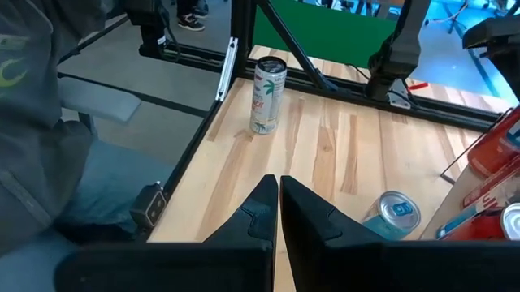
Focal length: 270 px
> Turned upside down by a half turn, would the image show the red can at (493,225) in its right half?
No
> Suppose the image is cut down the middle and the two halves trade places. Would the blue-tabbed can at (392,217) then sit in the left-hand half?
Yes
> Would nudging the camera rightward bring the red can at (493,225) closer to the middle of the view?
Yes
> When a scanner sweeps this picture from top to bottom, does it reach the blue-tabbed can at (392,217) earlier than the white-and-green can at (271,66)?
No
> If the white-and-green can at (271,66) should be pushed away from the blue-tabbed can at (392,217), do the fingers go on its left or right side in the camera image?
Right
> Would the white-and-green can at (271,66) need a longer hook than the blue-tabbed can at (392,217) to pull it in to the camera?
Yes
